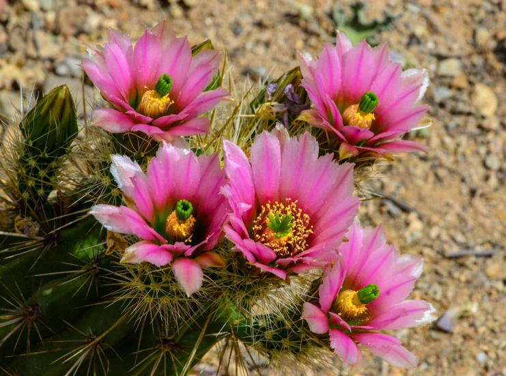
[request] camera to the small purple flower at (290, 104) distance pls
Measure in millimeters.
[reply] 496mm
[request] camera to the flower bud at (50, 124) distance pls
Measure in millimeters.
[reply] 502mm
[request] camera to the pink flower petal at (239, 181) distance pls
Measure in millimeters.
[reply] 421mm
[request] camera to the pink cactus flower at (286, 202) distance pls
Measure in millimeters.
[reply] 445mm
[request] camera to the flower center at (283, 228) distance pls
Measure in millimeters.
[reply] 427mm
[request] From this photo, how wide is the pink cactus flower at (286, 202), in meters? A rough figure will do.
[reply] 0.07m
